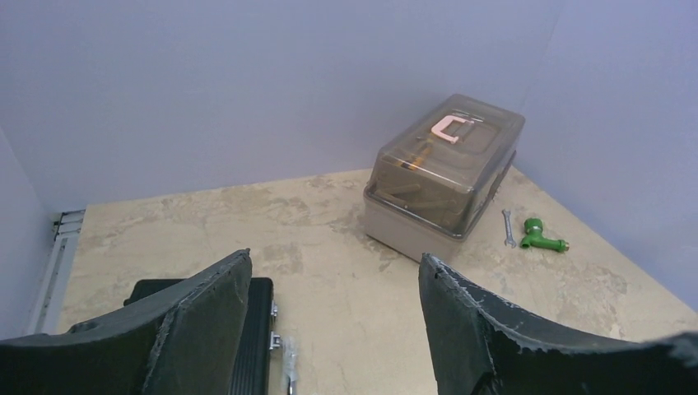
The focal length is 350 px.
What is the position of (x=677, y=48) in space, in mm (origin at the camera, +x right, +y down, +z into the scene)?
(630, -296, 685)

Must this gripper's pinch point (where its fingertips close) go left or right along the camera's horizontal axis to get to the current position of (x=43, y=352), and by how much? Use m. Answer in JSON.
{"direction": "left", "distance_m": 0.034}

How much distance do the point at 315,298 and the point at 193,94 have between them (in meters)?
0.457

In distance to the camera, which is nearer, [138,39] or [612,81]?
[138,39]

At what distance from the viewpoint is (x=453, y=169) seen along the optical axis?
615mm

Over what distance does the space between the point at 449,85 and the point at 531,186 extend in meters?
0.373

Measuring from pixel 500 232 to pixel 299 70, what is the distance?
57.8 cm

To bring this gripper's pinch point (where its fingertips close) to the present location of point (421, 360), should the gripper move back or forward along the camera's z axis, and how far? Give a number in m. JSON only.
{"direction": "forward", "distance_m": 0.402}

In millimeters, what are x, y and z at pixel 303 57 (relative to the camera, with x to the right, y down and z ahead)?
(-105, -293, 721)

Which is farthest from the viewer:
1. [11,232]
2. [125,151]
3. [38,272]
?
[125,151]

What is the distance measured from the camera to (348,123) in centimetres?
85.7

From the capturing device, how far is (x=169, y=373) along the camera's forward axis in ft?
0.260

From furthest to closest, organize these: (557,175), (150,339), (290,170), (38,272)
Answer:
(557,175) > (290,170) > (38,272) > (150,339)

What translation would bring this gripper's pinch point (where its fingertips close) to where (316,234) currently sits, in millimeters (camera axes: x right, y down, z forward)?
(-72, 48, 597)

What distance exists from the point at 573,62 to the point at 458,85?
0.286m

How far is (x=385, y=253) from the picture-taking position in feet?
2.392

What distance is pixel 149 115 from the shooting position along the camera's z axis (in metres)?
0.678

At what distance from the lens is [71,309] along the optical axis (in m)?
0.550

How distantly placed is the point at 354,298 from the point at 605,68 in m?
0.774

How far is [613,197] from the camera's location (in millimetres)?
836

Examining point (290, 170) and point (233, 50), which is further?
point (290, 170)

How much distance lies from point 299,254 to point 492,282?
387 millimetres

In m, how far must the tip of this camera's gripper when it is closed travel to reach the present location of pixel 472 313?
0.073

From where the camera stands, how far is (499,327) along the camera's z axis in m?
0.074

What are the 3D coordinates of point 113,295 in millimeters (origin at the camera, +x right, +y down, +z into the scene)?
(-398, 157, 577)

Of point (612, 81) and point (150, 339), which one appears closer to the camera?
point (150, 339)

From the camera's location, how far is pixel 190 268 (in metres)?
0.640
